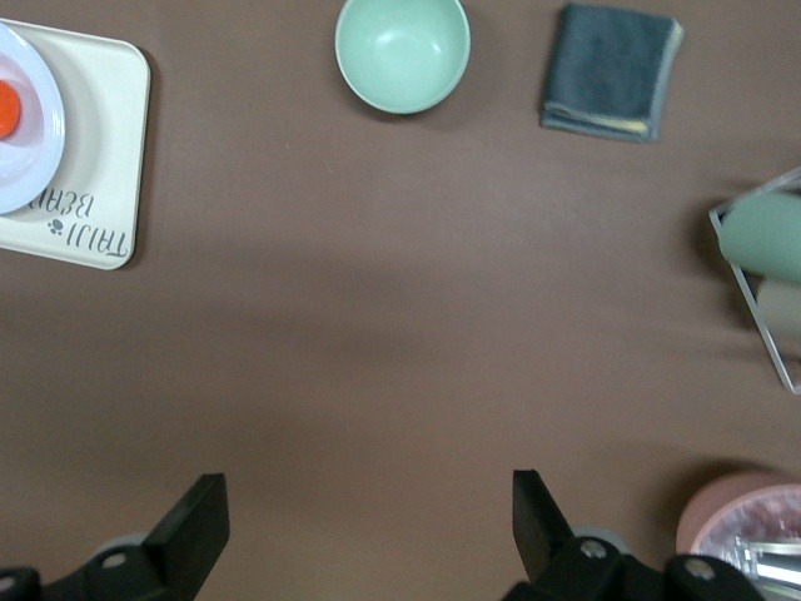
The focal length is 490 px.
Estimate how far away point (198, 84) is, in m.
0.558
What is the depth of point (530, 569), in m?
0.130
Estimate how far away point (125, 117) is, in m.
0.568
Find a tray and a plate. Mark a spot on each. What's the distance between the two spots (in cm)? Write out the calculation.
Tray: pixel (79, 222), depth ≈ 59.4 cm
Plate: pixel (31, 150), depth ≈ 58.5 cm
Offset across the image ≈ 10.0 cm
Depth offset = 59.4 - 58.5 = 0.9 cm
Distance = sqrt(offset across the image^2 + depth offset^2) = sqrt(10.0^2 + 0.9^2) = 10.0 cm
